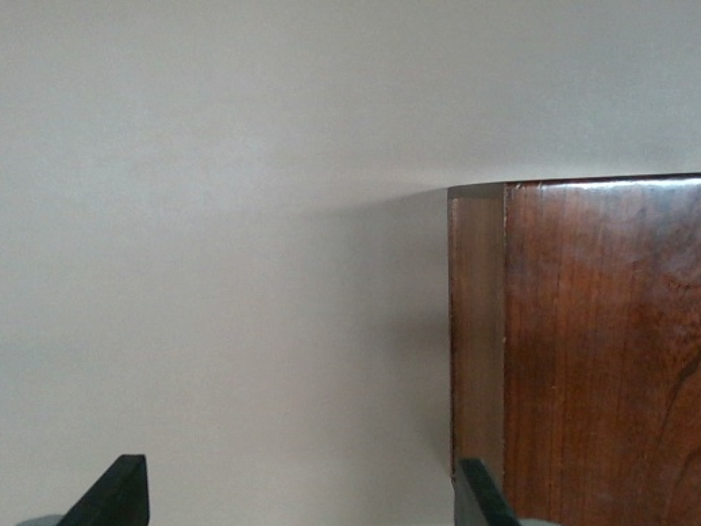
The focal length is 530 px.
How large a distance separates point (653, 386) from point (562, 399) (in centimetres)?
6.8

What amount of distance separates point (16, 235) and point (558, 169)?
0.617 metres

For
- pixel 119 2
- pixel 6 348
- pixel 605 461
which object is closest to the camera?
pixel 605 461

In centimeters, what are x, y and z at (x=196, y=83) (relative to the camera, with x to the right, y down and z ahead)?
(-16.8, -19.5, 57.2)

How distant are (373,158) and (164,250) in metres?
0.259

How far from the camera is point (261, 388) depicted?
0.612 m

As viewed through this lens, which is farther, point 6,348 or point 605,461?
point 6,348

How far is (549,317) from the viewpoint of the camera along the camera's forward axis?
0.386 meters

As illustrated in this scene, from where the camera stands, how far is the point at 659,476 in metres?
0.401

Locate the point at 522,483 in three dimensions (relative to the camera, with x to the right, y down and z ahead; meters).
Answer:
(0.133, 0.171, 0.402)

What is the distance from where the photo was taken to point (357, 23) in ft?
1.854

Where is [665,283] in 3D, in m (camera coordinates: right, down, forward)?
(0.227, 0.015, 0.383)

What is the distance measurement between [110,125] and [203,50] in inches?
5.19

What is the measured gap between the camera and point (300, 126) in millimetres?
578

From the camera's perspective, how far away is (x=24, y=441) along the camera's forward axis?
618 mm

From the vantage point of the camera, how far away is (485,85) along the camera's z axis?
0.573 meters

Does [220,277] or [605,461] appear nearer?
[605,461]

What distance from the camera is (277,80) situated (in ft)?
1.876

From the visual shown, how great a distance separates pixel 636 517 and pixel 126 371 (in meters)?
0.537

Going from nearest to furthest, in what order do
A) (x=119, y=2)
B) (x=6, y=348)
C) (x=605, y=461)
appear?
(x=605, y=461), (x=119, y=2), (x=6, y=348)

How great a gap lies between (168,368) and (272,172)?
10.27 inches

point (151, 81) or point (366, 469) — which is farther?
point (366, 469)

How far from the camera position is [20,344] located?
0.604 metres
